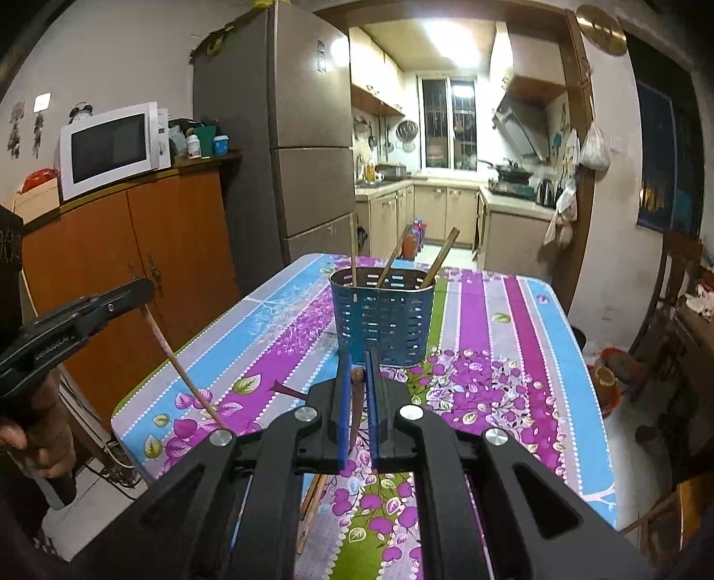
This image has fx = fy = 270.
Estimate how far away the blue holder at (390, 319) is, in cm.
40.1
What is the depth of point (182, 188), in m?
0.78
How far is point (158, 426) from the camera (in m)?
0.31
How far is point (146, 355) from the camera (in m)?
0.73
